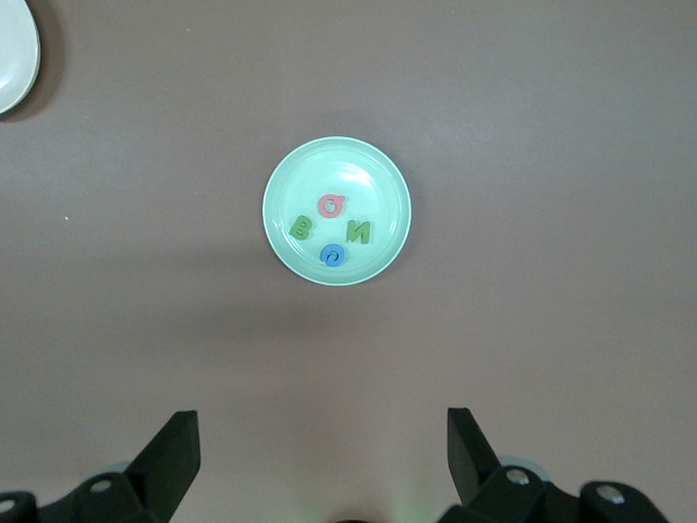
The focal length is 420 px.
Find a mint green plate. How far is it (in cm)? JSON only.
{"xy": [338, 204], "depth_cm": 57.9}
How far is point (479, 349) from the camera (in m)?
0.616
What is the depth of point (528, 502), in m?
0.094
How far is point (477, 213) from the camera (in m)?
0.580
